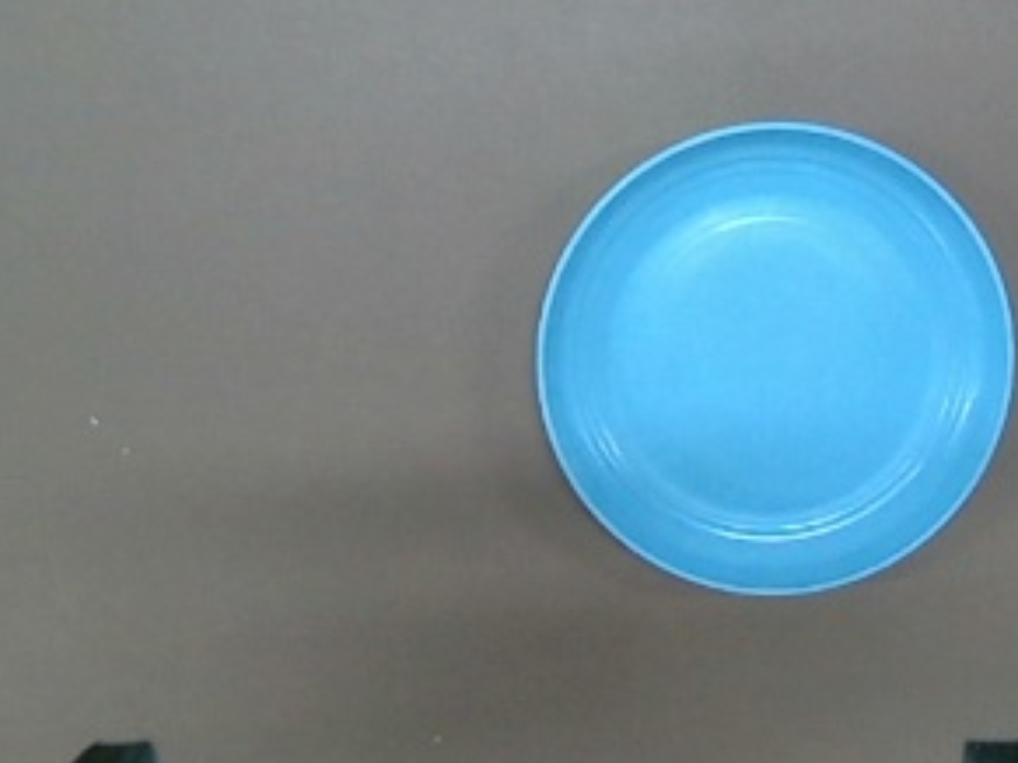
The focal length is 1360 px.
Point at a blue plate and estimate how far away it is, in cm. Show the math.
Position in the image: (774, 330)
Endpoints: (540, 358), (1012, 358)
Span in pixels = 1012 - 540 = 472 px
Actual span: about 19.6 cm
Depth = focal length * actual span / span in pixels = 1360 * 19.6 / 472 = 56.5 cm
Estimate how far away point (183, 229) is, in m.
0.57
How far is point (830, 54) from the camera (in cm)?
57.5
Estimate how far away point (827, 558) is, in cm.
57.1
